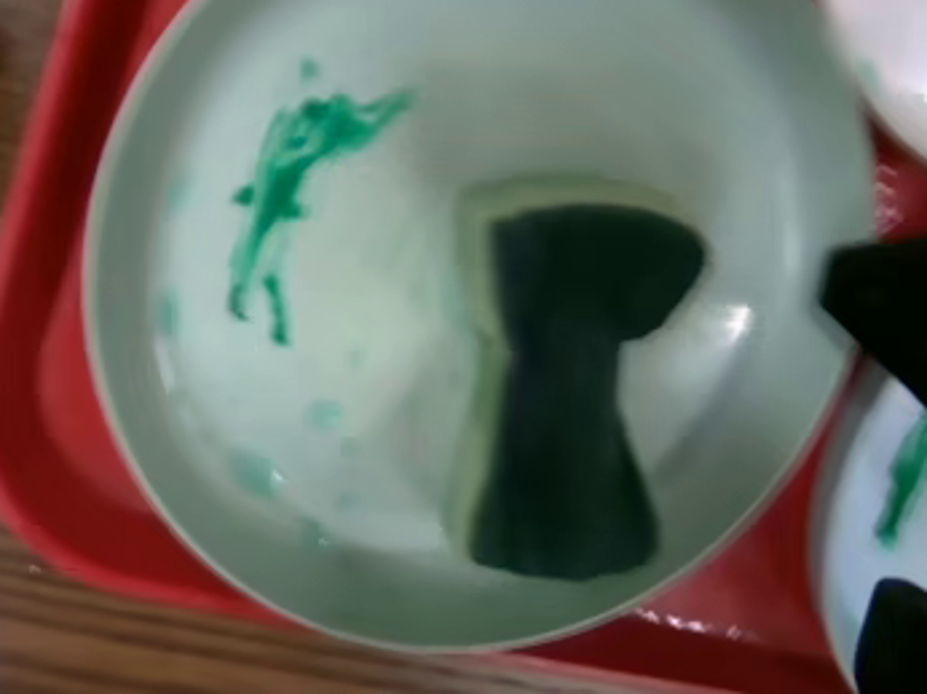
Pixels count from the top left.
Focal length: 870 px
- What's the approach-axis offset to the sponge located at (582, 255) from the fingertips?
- Around 4.0 inches
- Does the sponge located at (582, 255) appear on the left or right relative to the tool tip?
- Right
